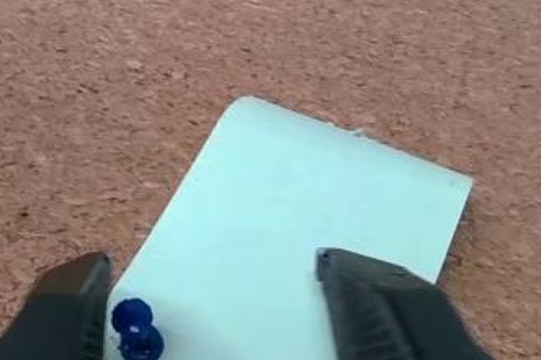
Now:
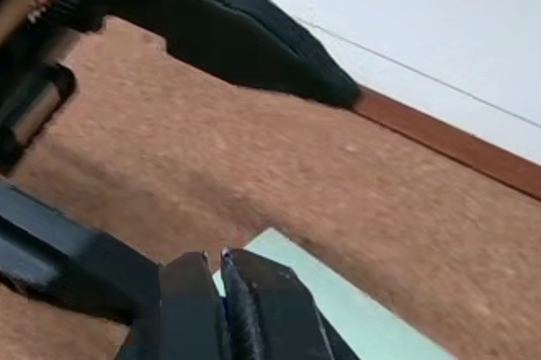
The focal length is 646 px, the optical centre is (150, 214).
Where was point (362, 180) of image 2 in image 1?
out of view
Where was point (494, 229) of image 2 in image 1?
out of view
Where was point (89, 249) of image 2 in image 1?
moved
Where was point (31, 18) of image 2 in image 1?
out of view
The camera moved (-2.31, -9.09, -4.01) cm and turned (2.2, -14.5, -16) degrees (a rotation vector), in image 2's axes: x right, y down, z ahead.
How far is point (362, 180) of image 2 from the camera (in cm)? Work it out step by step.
Match in image 1: out of view, so can't triangulate
Estimated depth ≈ 26.0 cm
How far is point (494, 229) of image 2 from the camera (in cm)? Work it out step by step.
Match in image 1: out of view, so can't triangulate
Estimated depth ≈ 24.1 cm
